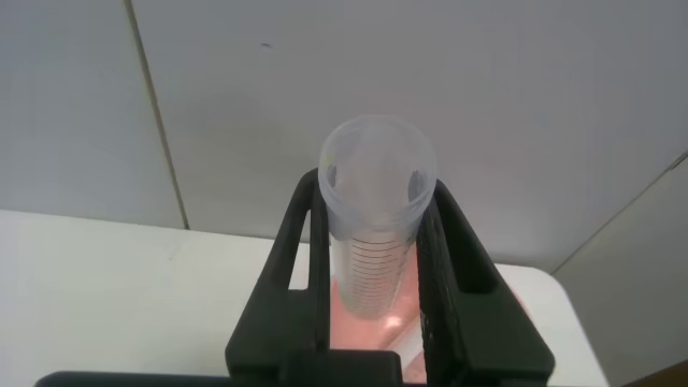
closer to camera (point (155, 31) vs point (665, 311)): point (155, 31)
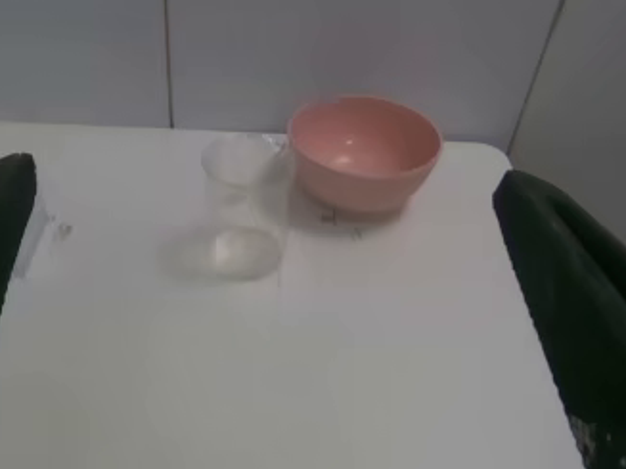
closer to camera (the bowl at (364, 148) vs point (219, 341)): point (219, 341)
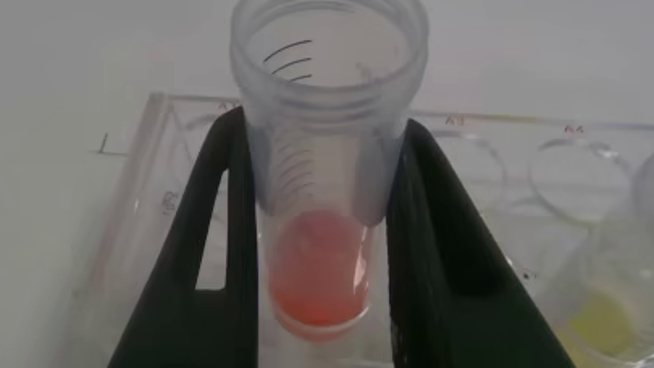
closer to camera (point (454, 241) vs the rack at (520, 178)): point (454, 241)
